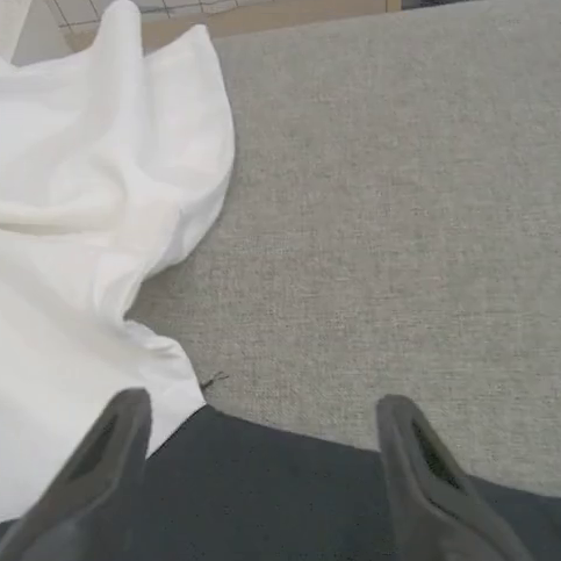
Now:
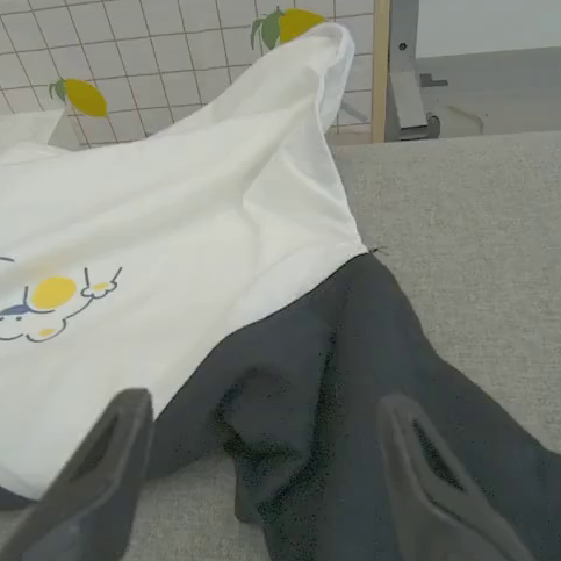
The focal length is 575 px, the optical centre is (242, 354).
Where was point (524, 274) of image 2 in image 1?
out of view
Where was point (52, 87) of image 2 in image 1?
out of view
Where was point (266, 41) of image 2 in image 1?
out of view
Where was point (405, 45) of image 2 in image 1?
out of view
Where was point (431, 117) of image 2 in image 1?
out of view
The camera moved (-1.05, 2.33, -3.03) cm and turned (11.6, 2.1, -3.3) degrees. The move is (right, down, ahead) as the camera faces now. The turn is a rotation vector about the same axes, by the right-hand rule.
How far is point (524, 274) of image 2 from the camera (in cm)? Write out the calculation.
Match in image 1: out of view, so can't triangulate
Estimated depth ~ 26.0 cm
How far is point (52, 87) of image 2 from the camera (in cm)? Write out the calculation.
Match in image 1: out of view, so can't triangulate
Estimated depth ~ 84.7 cm
